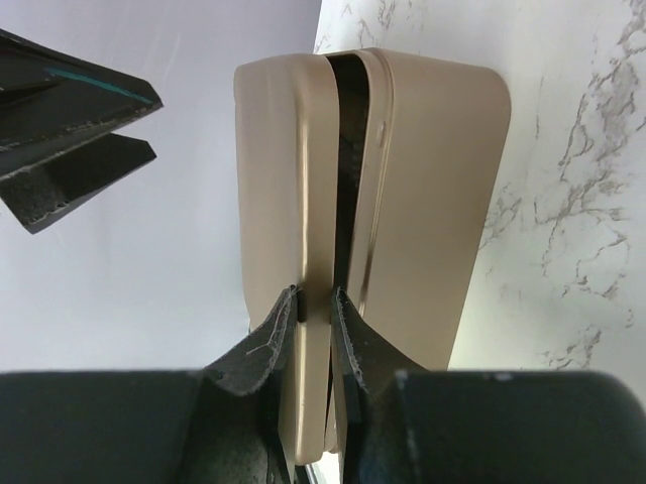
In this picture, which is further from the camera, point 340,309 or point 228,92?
point 228,92

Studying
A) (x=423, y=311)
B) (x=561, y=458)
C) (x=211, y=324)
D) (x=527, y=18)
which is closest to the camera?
(x=561, y=458)

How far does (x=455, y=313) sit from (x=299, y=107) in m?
0.11

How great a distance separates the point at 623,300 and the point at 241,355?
0.11 m

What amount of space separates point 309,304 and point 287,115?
0.220 feet

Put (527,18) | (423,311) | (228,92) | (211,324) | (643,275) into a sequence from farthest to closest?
(211,324), (228,92), (423,311), (527,18), (643,275)

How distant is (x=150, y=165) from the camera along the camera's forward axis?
1.355 ft

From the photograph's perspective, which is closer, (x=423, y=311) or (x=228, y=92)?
(x=423, y=311)

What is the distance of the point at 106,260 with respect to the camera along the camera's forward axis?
1.505 feet

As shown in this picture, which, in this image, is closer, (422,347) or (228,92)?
(422,347)

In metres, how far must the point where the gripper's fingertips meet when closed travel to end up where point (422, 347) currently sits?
0.06

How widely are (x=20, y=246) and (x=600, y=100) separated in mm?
505

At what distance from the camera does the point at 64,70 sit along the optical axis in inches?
6.35

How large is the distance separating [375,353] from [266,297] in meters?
0.14

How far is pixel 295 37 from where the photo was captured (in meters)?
0.38

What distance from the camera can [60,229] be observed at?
420 mm

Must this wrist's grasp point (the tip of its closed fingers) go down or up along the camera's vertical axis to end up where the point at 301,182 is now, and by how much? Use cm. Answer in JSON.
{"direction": "up", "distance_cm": 4.0}

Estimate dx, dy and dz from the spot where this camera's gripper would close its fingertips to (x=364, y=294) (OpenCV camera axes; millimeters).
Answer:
(19, 0, 9)

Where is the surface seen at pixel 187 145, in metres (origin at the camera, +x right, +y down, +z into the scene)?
(-0.141, -0.103, 0.414)

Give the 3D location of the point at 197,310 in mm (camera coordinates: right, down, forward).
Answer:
(-172, 93, 548)

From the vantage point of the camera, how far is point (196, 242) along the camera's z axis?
0.49 m

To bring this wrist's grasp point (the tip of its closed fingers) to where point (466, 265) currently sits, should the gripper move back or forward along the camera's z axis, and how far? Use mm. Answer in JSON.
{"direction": "forward", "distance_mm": 20}

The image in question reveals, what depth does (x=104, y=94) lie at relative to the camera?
6.55 inches

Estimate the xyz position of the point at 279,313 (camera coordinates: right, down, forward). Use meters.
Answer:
(-0.012, 0.021, 0.116)

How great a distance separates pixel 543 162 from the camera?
0.451ft

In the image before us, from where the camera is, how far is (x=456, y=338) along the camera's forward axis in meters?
0.18

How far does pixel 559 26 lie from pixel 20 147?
0.19 m
